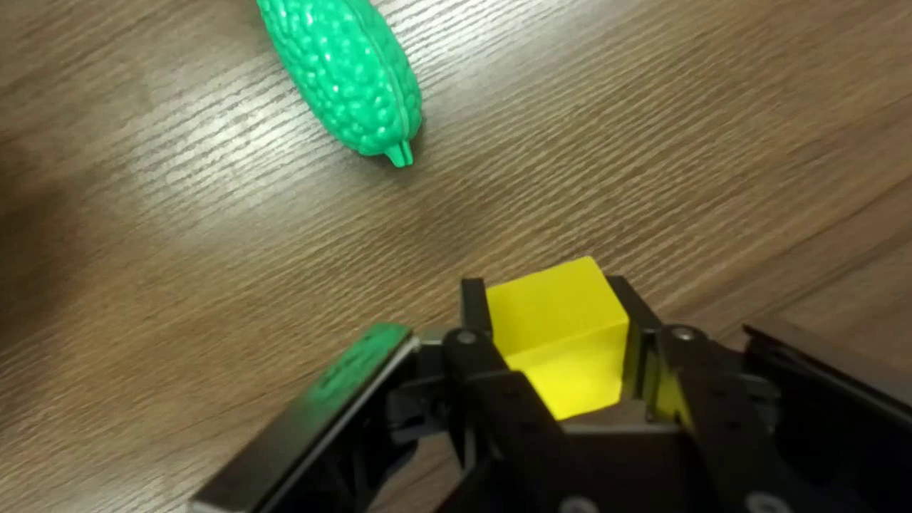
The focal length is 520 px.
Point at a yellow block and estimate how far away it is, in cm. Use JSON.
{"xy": [558, 315], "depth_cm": 14.6}
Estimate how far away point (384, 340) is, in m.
0.123
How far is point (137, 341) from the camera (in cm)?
23.4
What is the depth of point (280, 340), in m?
0.237
